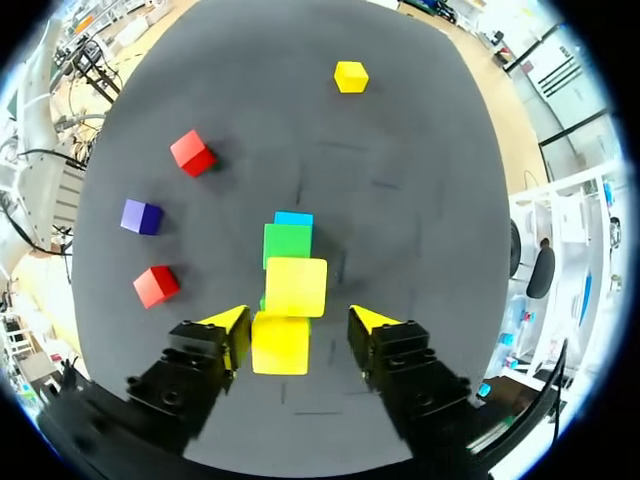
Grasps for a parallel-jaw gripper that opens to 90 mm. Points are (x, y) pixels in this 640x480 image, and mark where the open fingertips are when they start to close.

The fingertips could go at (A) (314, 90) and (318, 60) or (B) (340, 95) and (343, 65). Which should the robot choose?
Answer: B

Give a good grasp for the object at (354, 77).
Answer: [[323, 78], [373, 87]]

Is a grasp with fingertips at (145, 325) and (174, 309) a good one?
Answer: No

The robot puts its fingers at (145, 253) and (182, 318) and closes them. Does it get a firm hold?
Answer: Yes

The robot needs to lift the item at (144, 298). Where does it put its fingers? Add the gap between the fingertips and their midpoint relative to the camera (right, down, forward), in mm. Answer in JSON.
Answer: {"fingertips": [[147, 267], [177, 304]], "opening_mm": 51, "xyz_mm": [-144, 52, 171]}

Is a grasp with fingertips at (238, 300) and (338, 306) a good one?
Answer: Yes

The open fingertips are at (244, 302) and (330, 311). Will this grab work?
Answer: Yes

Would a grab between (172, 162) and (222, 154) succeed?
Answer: Yes

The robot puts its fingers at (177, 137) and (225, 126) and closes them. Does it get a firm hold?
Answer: No

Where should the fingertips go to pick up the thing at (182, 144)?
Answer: [[176, 173], [216, 142]]

